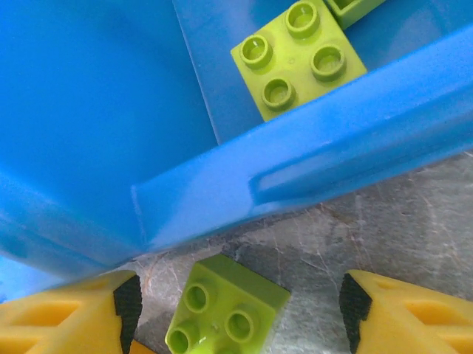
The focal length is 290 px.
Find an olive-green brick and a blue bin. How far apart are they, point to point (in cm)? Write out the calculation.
Olive-green brick: pixel (225, 310), depth ~ 9.2 cm
Blue bin: pixel (332, 155), depth ~ 4.8 cm
Gap across the image ~ 5.1 cm
Depth gap = 9.2 - 4.8 = 4.4 cm
Straight-line distance = sqrt(gap across the image**2 + depth gap**2) = sqrt(5.1**2 + 4.4**2) = 6.7 cm
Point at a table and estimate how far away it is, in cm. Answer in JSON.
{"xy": [414, 221], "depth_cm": 9.0}
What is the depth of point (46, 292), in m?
0.073
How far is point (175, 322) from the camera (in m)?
0.098
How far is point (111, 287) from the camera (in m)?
0.077
